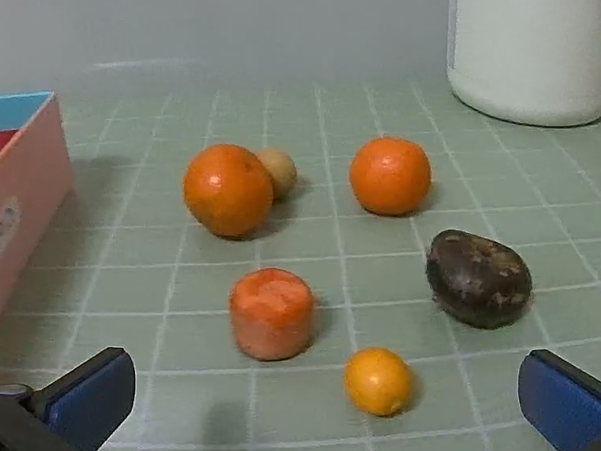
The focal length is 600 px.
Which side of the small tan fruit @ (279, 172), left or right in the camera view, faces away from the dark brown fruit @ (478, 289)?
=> Left.
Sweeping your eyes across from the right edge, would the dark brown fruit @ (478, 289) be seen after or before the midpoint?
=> Before.
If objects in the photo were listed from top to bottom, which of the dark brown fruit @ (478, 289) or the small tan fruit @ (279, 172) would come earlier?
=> The small tan fruit.
